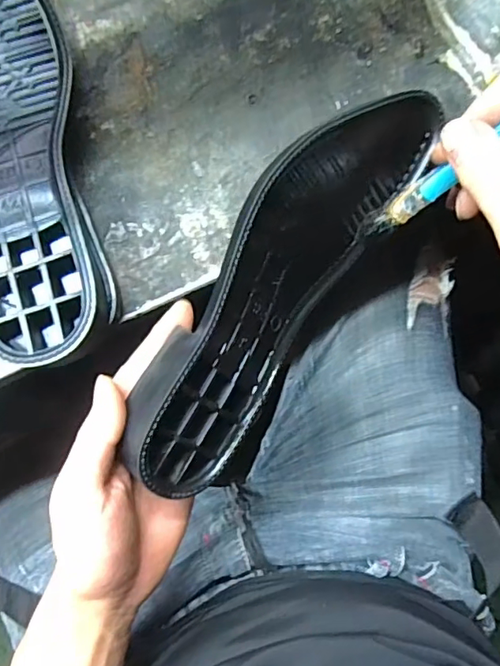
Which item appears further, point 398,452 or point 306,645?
point 398,452

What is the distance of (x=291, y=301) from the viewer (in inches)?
13.13

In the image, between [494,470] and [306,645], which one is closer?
[306,645]

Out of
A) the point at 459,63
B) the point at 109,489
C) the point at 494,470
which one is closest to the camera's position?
the point at 109,489

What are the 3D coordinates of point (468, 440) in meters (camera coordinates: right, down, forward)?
(0.192, 0.096, 0.479)

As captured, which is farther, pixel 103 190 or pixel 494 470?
pixel 494 470

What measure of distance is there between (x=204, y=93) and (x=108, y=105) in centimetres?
6.4

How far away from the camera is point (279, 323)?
325 mm

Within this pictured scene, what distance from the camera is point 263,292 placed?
30.9 cm

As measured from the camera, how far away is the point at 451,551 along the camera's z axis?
0.468m

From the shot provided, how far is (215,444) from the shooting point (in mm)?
304

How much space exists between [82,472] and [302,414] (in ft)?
0.939

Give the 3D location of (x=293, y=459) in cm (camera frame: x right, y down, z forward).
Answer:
(4.1, 12.2, 50.6)

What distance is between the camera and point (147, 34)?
1.175 ft

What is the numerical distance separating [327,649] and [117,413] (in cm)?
19.0

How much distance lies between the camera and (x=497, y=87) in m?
0.264

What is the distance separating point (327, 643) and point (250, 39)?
38.7 cm

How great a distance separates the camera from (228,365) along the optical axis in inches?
11.71

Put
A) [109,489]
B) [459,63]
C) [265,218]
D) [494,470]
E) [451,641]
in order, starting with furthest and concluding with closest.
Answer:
1. [494,470]
2. [459,63]
3. [451,641]
4. [265,218]
5. [109,489]

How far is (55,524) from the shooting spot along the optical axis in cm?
27.2

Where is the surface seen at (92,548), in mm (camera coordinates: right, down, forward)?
(-81, 112, 264)

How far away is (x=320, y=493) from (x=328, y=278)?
21.7cm

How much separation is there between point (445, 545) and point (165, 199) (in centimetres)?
36.9
